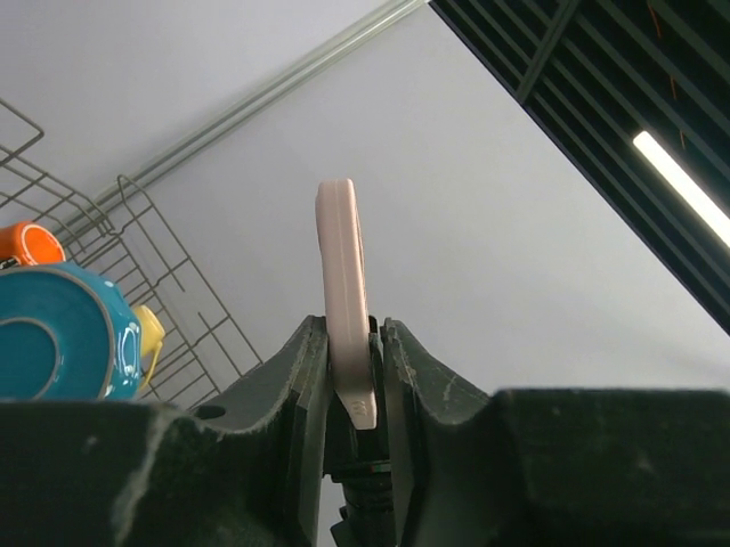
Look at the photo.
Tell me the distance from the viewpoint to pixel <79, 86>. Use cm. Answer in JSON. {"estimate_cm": 65}
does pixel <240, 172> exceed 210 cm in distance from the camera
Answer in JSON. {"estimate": false}
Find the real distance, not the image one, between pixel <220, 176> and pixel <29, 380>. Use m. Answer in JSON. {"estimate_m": 0.60}
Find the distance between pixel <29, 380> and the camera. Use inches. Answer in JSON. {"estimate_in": 14}
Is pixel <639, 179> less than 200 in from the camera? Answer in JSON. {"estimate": true}
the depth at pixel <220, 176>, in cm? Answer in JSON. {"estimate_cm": 90}
